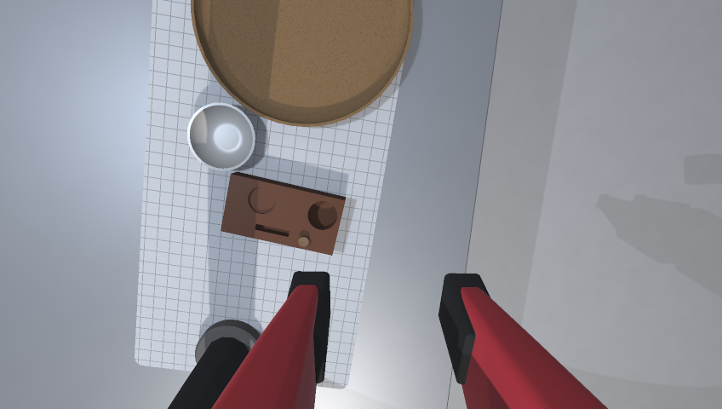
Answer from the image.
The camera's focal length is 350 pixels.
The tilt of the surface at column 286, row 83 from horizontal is 0°.
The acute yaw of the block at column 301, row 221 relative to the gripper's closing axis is 13°.
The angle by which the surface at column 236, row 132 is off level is 0°.
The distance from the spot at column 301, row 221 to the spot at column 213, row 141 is 15 centimeters.
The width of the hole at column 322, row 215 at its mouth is 4 centimeters.
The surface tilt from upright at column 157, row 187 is 90°.
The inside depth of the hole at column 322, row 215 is 2 centimeters.
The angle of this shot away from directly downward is 11°.
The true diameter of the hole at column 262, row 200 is 3 centimeters.
